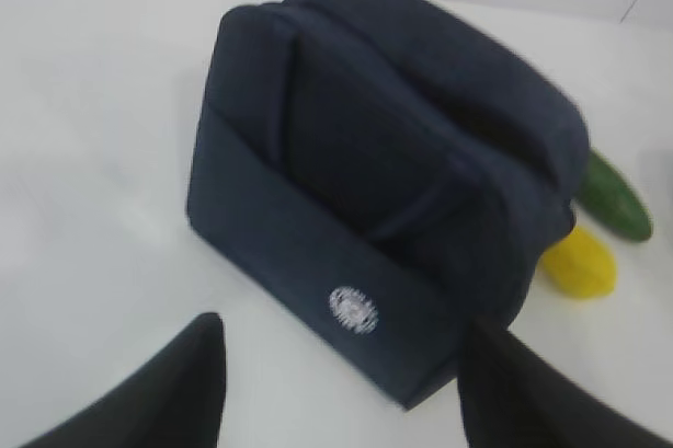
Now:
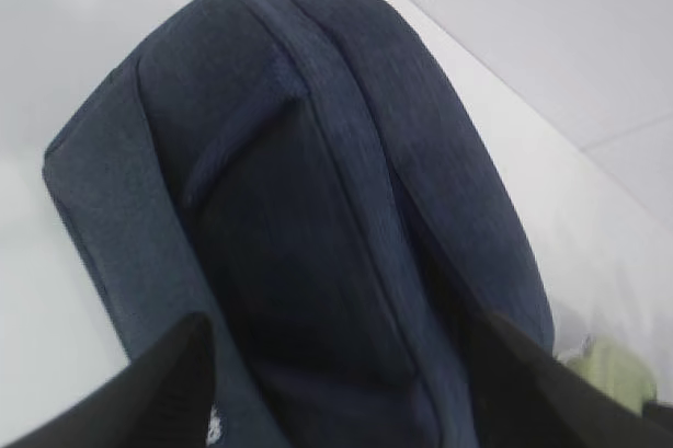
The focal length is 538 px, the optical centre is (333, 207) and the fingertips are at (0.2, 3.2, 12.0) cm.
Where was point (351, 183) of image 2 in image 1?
[351, 64]
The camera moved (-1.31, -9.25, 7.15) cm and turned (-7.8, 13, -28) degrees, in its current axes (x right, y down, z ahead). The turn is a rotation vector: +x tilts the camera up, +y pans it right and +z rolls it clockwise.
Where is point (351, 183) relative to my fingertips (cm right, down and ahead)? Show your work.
In image 1: (351, 64)
Lens distortion: small
Without the rotation = (351, 64) rotated by (7.8, -13, 28) degrees = (318, -19)
Shift in y = -19 - 183 = -202 px
Pixels from centre = -19 - 207 = -226 px
Depth = (focal length · move down - pixels from centre · move ahead) / shift = (538 · (-9.25) - (-226) · 7.15) / (-202) = (-4976.5 - (-1615.9)) / (-202) = -3360.6 / (-202) = 16.6 cm
Right of the camera = (x - centre x) · depth / focal length = (351 - 333) · 16.6 / 538 = 0.6 cm
Down from the camera = (y - centre y) · depth / focal length = (183 - 207) · 16.6 / 538 = -0.7 cm
From the fingertips = (right, down, depth) - fingertips = (0.6, -0.7, 16.6) - (0.2, 3.2, 12.0) = (0.4, -3.9, 4.6) cm
Between the fingers? no
